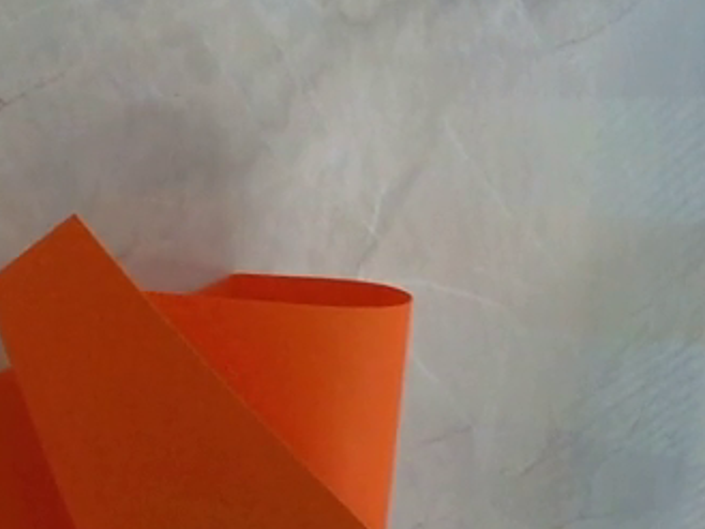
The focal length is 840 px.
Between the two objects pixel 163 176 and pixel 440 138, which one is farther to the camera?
pixel 440 138

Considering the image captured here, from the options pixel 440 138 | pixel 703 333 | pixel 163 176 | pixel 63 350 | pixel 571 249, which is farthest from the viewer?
pixel 703 333

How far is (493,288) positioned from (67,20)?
0.113 m

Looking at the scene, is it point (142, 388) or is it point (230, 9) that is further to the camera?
point (230, 9)

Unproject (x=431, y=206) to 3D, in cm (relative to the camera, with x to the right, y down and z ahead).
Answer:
(1.4, -1.0, 15.5)

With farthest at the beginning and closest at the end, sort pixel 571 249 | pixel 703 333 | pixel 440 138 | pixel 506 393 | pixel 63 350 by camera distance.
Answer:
pixel 703 333 > pixel 571 249 > pixel 506 393 > pixel 440 138 > pixel 63 350

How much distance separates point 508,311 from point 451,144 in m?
0.046

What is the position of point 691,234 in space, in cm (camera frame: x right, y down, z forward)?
(11.1, -0.9, 29.6)

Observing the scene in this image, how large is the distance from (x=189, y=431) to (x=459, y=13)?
101 millimetres

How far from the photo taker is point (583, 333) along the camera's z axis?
0.743ft

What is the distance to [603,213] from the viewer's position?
227 mm

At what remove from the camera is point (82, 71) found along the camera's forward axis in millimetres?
91

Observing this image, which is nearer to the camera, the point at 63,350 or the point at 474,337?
the point at 63,350

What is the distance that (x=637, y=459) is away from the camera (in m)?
0.280

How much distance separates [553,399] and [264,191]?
0.124 m

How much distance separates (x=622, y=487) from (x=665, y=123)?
0.364ft

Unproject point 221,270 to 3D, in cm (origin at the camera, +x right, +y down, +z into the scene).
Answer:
(-1.7, 0.1, 11.2)

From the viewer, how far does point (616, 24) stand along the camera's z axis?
0.714 ft

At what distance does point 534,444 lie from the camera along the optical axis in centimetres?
20.8

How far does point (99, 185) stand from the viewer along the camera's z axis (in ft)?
0.309

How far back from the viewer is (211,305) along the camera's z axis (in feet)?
0.308

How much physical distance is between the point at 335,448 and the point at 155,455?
0.087 ft

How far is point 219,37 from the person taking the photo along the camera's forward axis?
10.8 centimetres
